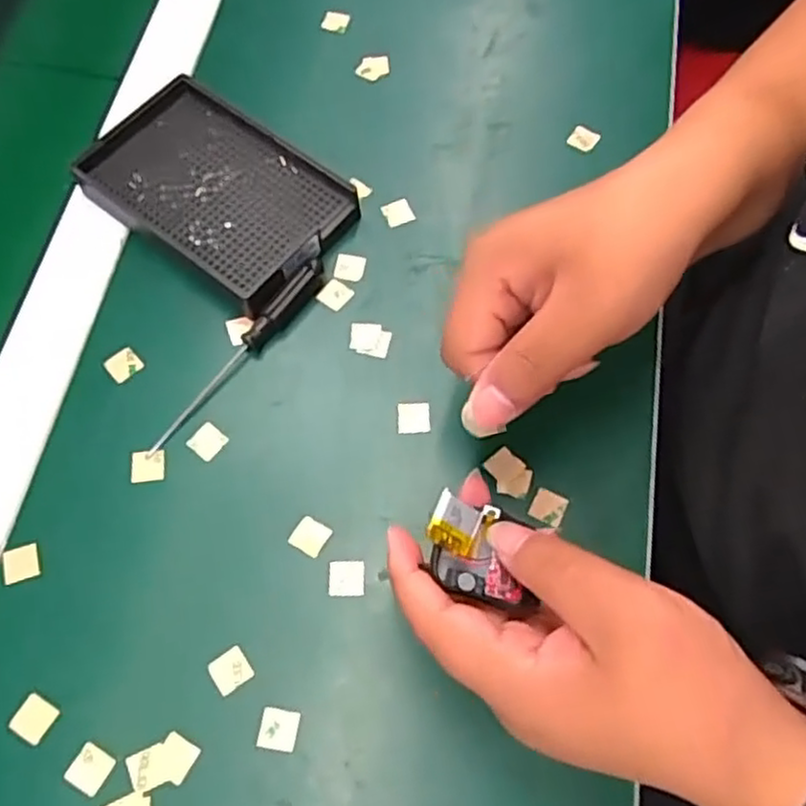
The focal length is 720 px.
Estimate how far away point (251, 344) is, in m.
0.36
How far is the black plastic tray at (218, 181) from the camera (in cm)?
40.4
